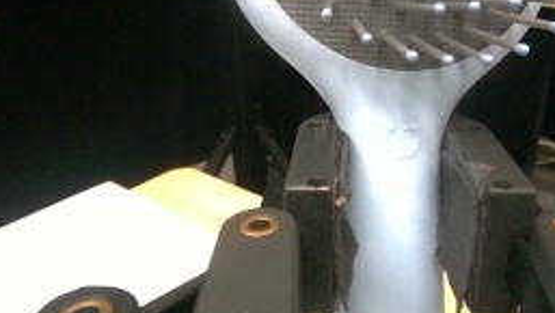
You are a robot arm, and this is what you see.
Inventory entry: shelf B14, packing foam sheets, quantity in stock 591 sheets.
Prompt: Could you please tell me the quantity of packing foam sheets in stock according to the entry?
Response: The entry lists 591 sheets in stock.

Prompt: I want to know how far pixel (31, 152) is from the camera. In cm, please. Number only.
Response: 110.9

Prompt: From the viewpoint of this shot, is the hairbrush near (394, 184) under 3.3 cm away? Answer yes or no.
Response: No

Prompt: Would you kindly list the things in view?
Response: A hairbrush, black gripper jaws, and white and yellow flat surfaces

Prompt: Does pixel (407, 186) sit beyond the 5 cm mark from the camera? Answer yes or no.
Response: Yes

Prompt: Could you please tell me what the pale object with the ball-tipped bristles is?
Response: A hairbrush

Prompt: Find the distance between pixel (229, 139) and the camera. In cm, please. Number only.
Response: 150.7

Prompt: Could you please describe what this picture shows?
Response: A pale hairbrush is held upright between the black jaws of a gripper, with white and yellow flat surfaces to the left against a dark background.

